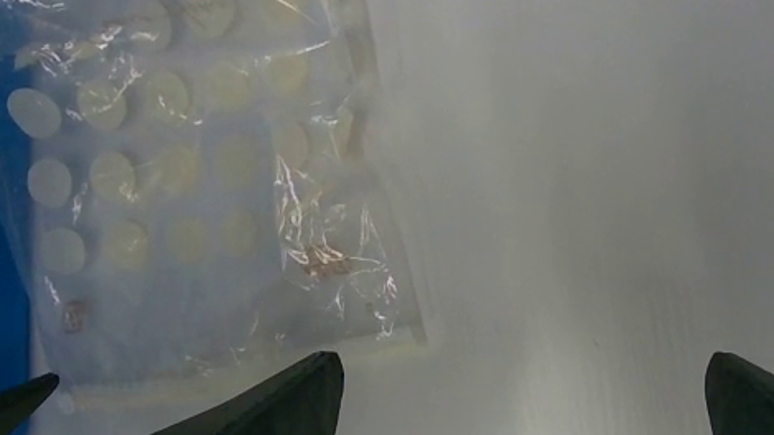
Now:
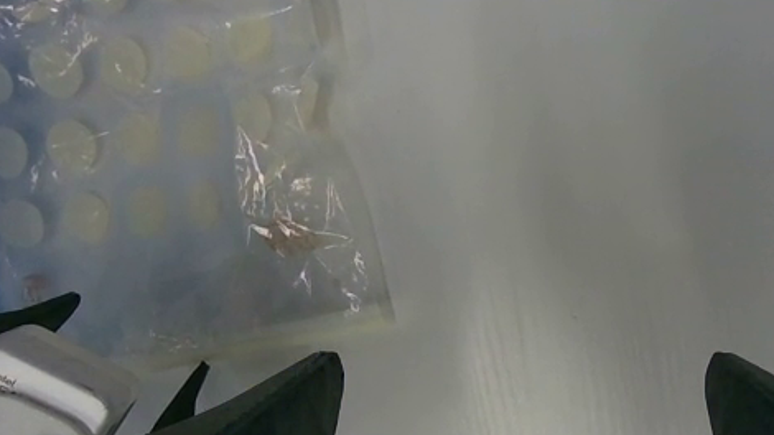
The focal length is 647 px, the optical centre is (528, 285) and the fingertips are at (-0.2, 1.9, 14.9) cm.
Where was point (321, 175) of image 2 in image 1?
[356, 202]
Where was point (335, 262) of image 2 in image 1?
[368, 287]
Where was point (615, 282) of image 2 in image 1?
[635, 309]
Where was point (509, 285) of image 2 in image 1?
[536, 310]
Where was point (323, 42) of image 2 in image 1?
[359, 74]
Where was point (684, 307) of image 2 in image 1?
[702, 335]
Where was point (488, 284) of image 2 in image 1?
[515, 308]
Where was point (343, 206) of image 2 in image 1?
[377, 232]
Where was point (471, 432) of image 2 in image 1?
out of view
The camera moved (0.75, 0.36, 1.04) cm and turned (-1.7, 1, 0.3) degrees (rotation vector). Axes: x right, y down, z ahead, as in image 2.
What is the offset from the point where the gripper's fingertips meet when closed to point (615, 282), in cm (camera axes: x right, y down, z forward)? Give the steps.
Match in image 1: (635, 309)
Lens distortion: small
Corrected for the turn = (635, 309) rotated by (1.7, -1, -0.3) degrees = (623, 289)
Parallax in x = 623 − 615 = 8 px, too small to triangulate
Depth by eye ≈ 29.8 cm
Right of the camera = (x − centre x) × depth ÷ focal length = (615 − 528) × 29.8 ÷ 647 = 4.0 cm
Down from the camera = (y − centre y) × depth ÷ focal length = (282 − 285) × 29.8 ÷ 647 = -0.1 cm
From the fingertips = (right, down, depth) − fingertips = (4.0, -0.1, 29.8) − (-0.2, 1.9, 14.9) = (4.2, -2.0, 14.9) cm
Would the fingertips close on that exact spot? no
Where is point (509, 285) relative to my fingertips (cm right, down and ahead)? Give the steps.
Match in image 1: (536, 310)
Lens distortion: small
Corrected for the turn = (536, 310) rotated by (1.7, -1, -0.3) degrees = (525, 291)
Parallax in x = 525 − 509 = 16 px
Pixels from centre = 525 − 528 = -3 px
Depth = (focal length × move right − pixels from centre × move ahead) ÷ parallax = (647 × 0.75 − (-3) × 1.04) ÷ 16 = (485.25 − (-3.12)) ÷ 16 = 488.37 ÷ 16 = 30.5 cm
Right of the camera = (x − centre x) × depth ÷ focal length = (509 − 528) × 30.5 ÷ 647 = -0.9 cm
Down from the camera = (y − centre y) × depth ÷ focal length = (285 − 285) × 30.5 ÷ 647 = 0.0 cm
From the fingertips = (right, down, depth) − fingertips = (-0.9, 0.0, 30.5) − (-0.2, 1.9, 14.9) = (-0.7, -1.9, 15.6) cm
Would the fingertips close on that exact spot? no
